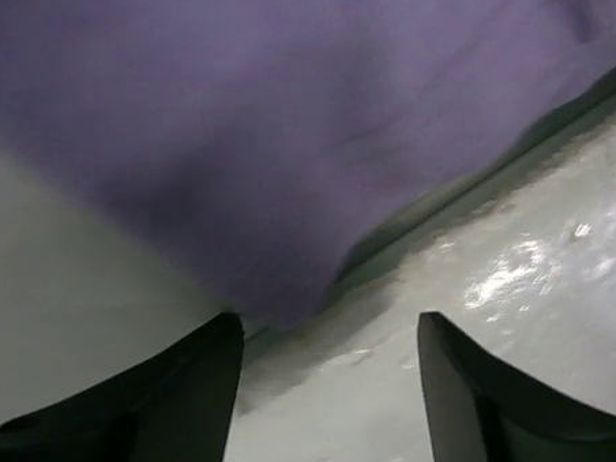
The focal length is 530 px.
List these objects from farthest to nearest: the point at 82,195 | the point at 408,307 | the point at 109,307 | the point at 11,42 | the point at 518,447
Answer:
1. the point at 408,307
2. the point at 109,307
3. the point at 82,195
4. the point at 11,42
5. the point at 518,447

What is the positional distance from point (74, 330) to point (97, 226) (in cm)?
3.1

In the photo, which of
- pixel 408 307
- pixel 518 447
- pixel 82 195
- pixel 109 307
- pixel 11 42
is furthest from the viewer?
pixel 408 307

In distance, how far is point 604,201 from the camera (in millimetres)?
176

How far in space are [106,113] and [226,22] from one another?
1.02 inches

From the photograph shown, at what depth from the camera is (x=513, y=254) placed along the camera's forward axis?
175 mm

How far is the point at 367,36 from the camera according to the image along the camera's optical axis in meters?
0.103

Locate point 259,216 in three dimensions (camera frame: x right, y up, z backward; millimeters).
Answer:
(-11, 3, -124)

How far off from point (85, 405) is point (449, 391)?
0.209 feet

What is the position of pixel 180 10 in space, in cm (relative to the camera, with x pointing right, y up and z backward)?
(-2.0, 3.5, -8.9)

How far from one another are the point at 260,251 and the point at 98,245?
37 millimetres

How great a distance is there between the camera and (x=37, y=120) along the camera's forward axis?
0.092 m

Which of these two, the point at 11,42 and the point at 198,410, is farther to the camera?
the point at 198,410

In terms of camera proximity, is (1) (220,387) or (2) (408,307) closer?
(1) (220,387)

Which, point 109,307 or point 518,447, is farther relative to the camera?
point 109,307

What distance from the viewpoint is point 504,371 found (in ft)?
0.307

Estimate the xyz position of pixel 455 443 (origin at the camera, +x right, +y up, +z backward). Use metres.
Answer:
(0.027, -0.039, -0.094)

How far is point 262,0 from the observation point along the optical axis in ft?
0.306

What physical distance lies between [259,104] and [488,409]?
0.069m

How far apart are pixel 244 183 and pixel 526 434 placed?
77mm

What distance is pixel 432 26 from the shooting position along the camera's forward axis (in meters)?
0.104

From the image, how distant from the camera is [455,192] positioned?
0.152m

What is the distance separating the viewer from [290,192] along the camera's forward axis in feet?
0.403
